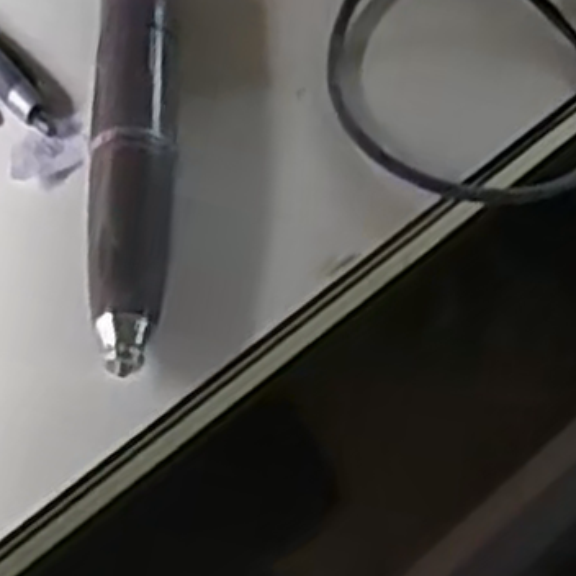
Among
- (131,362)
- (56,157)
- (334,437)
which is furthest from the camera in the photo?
(334,437)

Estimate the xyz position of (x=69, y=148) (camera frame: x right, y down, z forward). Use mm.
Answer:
(-72, -46, 414)

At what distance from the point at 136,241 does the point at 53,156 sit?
0.187 feet

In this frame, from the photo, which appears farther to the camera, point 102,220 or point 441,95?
point 441,95

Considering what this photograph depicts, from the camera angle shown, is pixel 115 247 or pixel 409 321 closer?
pixel 115 247

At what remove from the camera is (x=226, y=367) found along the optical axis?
375 mm

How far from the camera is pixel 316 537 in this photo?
1.728 ft

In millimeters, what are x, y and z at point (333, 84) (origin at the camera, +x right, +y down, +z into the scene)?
(15, -69, 425)

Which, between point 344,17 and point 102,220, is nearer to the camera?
point 102,220

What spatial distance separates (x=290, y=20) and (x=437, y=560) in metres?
0.202

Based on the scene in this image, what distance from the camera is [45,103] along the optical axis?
1.372 feet

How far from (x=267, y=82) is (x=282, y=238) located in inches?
2.71

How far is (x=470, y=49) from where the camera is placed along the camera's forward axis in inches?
17.73

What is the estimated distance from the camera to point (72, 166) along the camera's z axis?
41.3cm

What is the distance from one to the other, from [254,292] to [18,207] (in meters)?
0.083

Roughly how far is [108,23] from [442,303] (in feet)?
0.764

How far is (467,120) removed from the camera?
1.443 feet

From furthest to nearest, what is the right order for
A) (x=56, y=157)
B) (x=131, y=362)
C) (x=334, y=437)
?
1. (x=334, y=437)
2. (x=56, y=157)
3. (x=131, y=362)

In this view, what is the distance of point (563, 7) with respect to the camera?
1.469 ft

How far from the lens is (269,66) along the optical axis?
0.434m

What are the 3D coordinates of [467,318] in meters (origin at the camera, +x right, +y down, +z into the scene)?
(0.084, 0.014, 0.580)

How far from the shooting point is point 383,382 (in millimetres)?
555

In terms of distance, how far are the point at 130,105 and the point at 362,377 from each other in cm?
20.4
